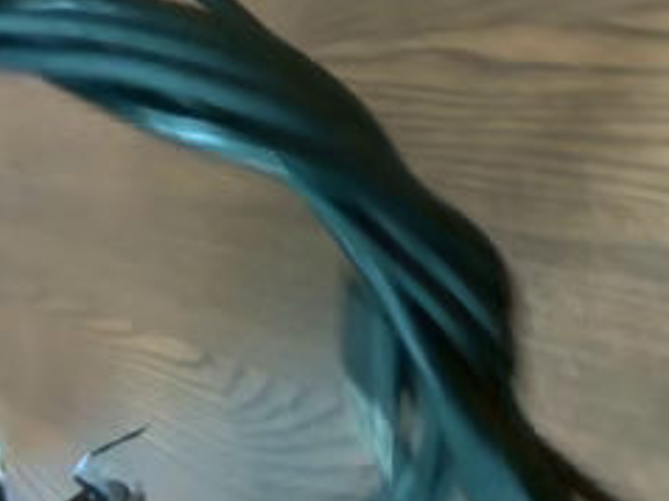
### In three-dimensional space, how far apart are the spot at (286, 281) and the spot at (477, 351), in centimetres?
Close to 31.6 cm.

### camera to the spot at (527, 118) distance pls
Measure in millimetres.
Roughly 311 mm.

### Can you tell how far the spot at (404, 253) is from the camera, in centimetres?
Its depth is about 14.3 cm.

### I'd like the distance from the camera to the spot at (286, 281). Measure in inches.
I'd say 18.1 in.

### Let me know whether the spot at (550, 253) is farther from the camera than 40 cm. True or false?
False.

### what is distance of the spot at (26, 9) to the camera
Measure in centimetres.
14.5 cm, roughly.

